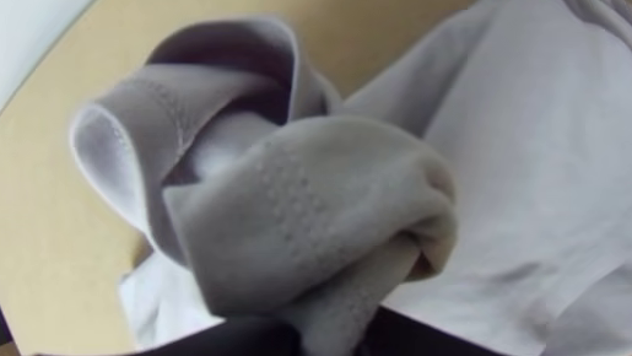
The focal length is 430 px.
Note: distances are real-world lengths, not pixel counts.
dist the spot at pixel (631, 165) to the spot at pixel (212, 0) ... 25 centimeters
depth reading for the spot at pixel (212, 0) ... 24 centimeters
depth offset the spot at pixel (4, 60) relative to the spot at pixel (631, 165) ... 11 centimeters
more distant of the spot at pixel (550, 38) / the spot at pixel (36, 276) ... the spot at pixel (36, 276)
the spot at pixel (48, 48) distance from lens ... 30 centimeters
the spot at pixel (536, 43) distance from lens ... 18 centimeters
